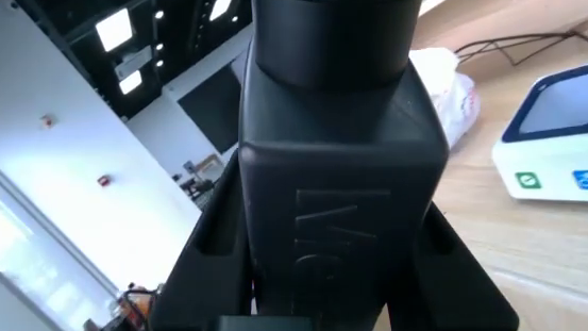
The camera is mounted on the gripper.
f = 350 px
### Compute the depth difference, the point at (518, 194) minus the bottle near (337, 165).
10.3 inches

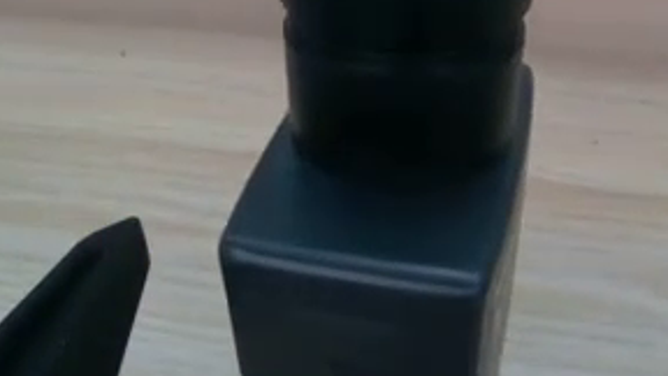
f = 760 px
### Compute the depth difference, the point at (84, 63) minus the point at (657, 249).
4.6 inches

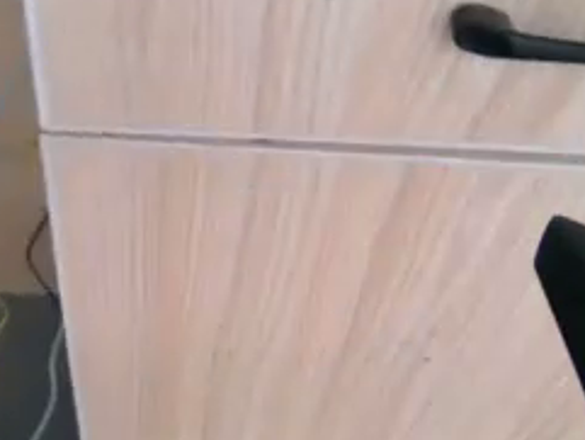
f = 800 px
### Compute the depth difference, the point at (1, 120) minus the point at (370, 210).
19.2 inches

